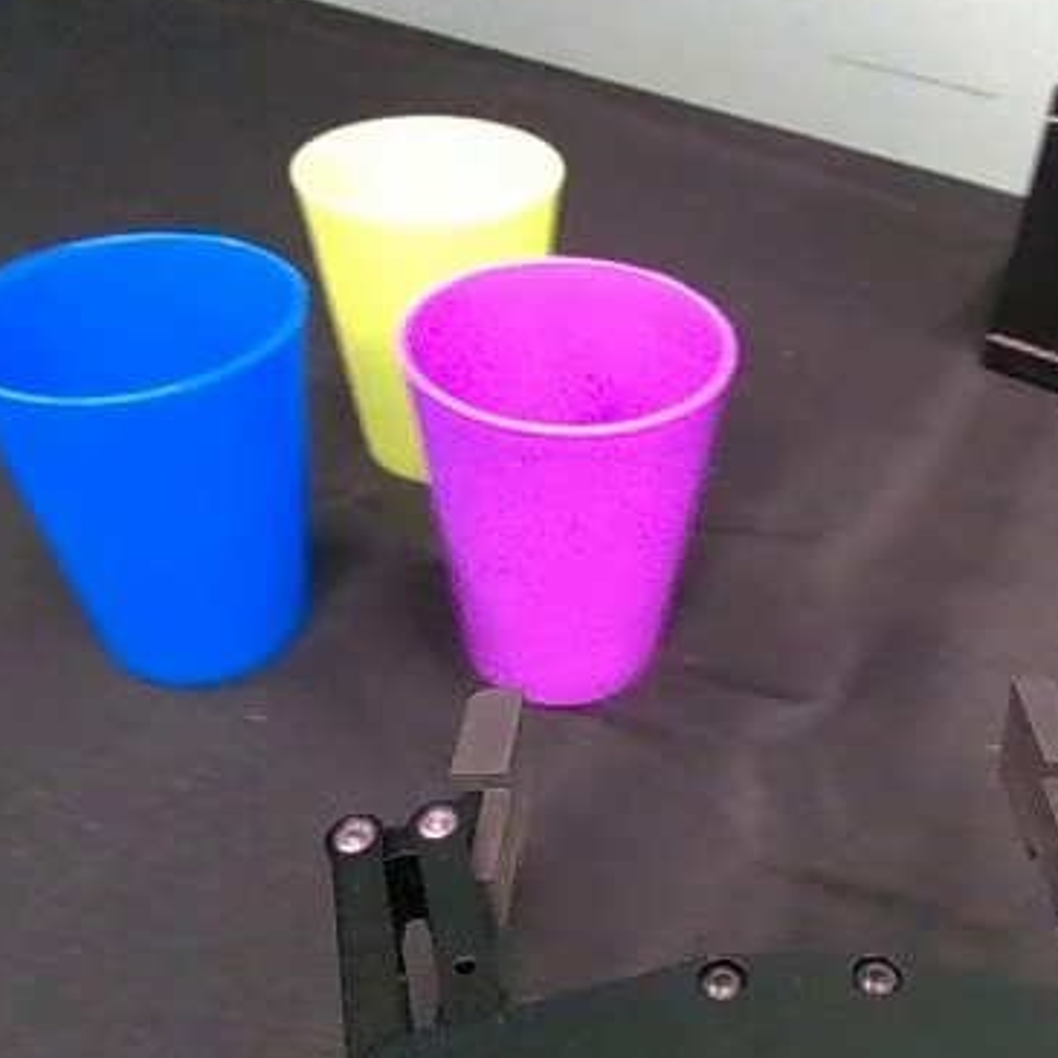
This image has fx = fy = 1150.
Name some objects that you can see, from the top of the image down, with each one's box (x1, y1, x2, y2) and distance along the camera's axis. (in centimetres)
- yellow plastic cup: [290, 116, 565, 481], 30.2 cm
- magenta plastic cup: [403, 258, 739, 707], 25.9 cm

